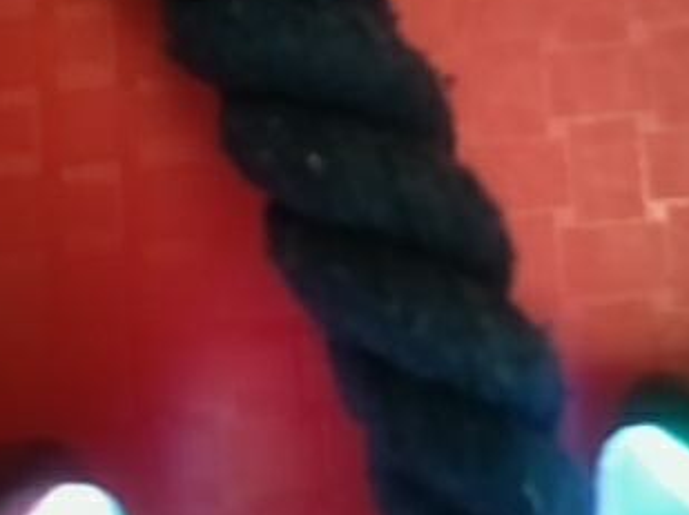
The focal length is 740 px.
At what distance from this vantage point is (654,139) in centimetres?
6.9

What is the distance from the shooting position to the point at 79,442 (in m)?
0.07

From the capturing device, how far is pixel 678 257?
6.9 cm

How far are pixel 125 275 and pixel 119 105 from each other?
0.056ft

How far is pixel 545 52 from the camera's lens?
0.07 m

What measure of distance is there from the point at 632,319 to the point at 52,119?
0.06m

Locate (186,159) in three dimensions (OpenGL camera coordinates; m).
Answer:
(-0.016, 0.010, -0.073)

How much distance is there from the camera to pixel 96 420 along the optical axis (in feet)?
0.24

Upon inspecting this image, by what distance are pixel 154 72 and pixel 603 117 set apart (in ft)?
0.14

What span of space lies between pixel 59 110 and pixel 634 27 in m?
0.06

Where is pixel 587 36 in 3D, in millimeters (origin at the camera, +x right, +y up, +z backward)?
(24, 21, -70)

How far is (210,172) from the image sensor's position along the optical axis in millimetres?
72

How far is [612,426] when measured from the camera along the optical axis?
69 millimetres

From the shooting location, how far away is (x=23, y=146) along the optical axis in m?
0.07

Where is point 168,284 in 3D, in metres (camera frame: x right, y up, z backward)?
(-0.017, -0.003, -0.072)

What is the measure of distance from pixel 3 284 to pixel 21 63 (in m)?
0.02

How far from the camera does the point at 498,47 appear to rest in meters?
0.07
